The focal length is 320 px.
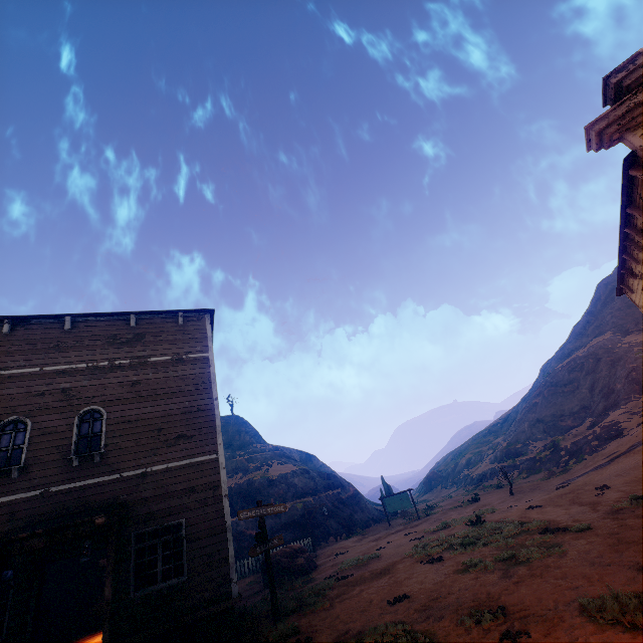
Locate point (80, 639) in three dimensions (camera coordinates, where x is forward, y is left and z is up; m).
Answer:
(10.74, 8.04, -10.62)

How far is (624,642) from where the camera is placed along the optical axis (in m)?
4.30

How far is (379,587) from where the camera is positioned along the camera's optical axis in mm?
10188

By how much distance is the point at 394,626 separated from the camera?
7051mm

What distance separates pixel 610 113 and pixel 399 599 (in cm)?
1286

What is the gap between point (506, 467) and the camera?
3525cm

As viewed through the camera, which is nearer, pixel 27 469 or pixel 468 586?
pixel 468 586

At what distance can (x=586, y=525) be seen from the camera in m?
9.88

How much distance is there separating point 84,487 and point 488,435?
63334 millimetres

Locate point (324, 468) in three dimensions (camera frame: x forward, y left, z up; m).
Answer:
(53.38, -0.42, -24.44)

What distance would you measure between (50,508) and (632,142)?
17.2 m

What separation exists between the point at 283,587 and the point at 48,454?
1068cm

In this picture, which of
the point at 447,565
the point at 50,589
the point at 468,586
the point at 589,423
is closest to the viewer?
the point at 468,586

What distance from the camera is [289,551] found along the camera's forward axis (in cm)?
1702

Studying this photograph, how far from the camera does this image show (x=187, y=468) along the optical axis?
35.2 ft

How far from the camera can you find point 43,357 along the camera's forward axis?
11.3 m

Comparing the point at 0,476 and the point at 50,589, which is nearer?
the point at 0,476

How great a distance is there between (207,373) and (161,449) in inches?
122

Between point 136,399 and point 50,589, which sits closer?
point 136,399

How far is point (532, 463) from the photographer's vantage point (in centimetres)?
3180

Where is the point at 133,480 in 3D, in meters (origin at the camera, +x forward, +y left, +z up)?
(10.12, 5.93, -5.01)

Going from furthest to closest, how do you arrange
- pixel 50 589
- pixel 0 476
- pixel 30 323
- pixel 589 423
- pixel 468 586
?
pixel 589 423 → pixel 50 589 → pixel 30 323 → pixel 0 476 → pixel 468 586

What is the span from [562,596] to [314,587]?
841cm
